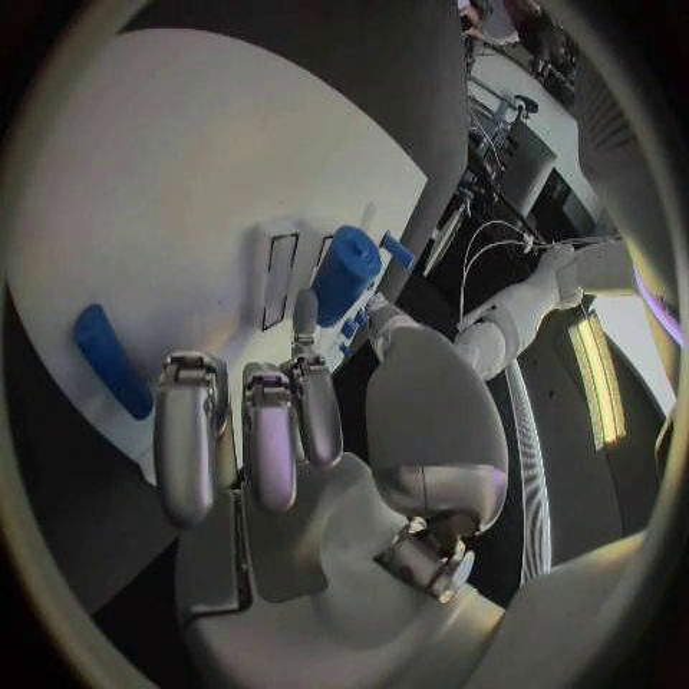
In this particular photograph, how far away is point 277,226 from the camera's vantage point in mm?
95

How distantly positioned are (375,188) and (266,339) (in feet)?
0.468

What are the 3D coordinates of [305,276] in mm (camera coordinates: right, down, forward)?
(-23, -36, 124)

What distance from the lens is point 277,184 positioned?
81 millimetres

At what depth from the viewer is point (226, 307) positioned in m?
0.099

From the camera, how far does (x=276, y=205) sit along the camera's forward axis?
0.089 m

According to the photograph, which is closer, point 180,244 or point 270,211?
point 180,244

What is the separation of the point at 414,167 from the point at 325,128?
16.4cm

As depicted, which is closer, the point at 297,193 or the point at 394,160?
the point at 297,193

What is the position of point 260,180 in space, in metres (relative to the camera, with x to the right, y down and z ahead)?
(-0.037, -0.061, 0.073)

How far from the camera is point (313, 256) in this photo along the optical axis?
11.7 cm

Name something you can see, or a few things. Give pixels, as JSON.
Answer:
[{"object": "blue cylinder", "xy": [346, 272]}]

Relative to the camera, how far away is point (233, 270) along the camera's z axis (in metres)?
0.090

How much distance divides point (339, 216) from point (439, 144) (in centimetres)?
23.0

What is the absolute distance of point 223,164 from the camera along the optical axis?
55 mm

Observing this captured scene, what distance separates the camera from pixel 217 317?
0.097m

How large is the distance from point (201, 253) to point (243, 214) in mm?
24

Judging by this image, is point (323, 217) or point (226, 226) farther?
point (323, 217)
